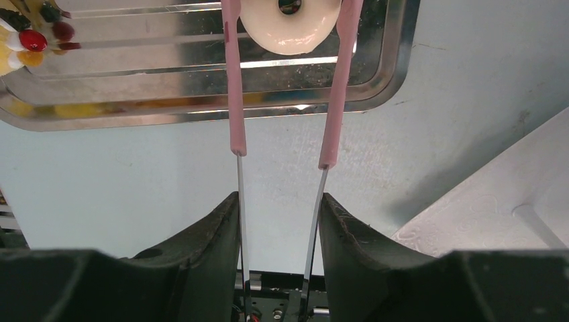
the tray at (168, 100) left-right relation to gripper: left
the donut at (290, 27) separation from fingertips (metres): 0.104
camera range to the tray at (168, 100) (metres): 0.250
